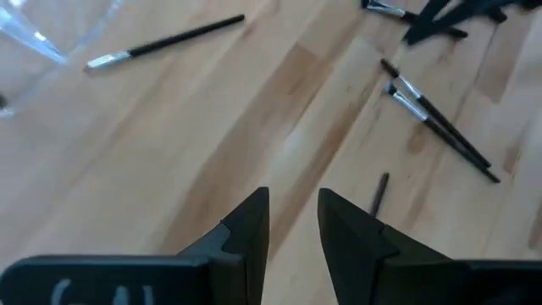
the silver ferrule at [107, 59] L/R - left
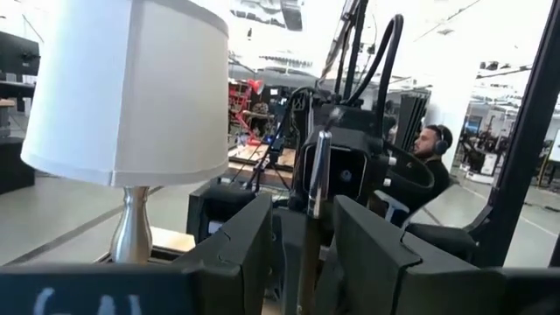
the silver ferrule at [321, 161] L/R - right
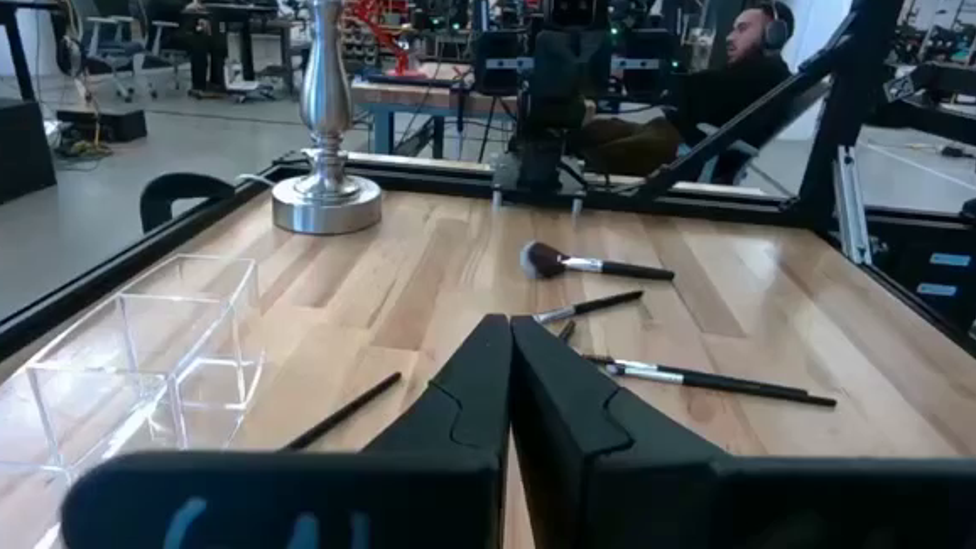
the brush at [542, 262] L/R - right
